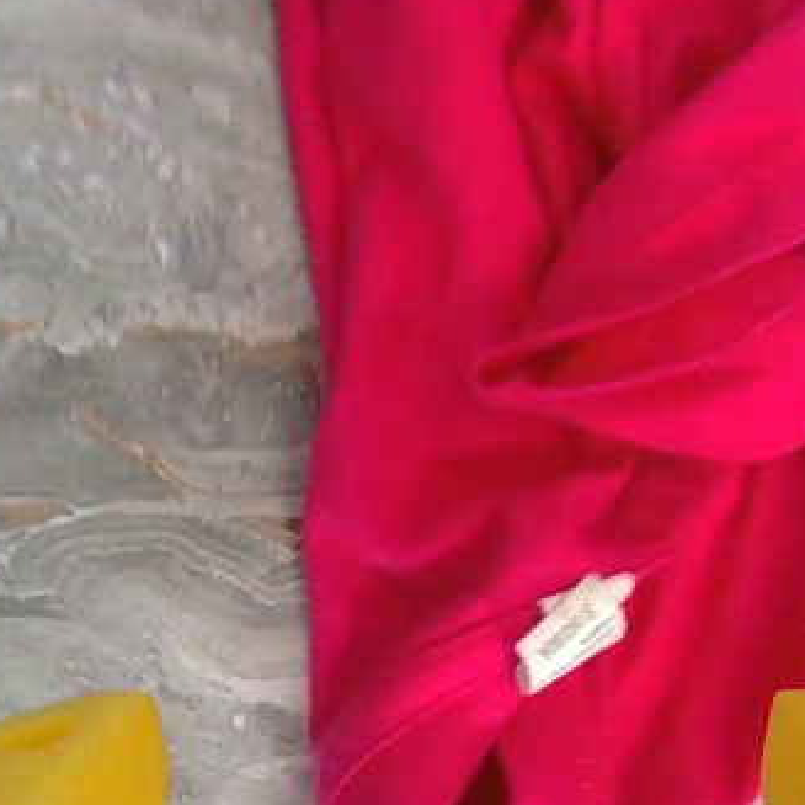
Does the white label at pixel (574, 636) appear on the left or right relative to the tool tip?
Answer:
right
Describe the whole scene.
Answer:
A bright pinkish-red piece of clothing lies rumpled on a grey surface with swirling white and tan veins, and a small white tag sticks out from one of its seams. Two yellow gripper tips show at the bottom left and bottom right corners.
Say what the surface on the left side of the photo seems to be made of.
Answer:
Grey, veined stone or marble-look material
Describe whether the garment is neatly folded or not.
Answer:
It is lying loosely crumpled, with wrinkles and overlapping folds.
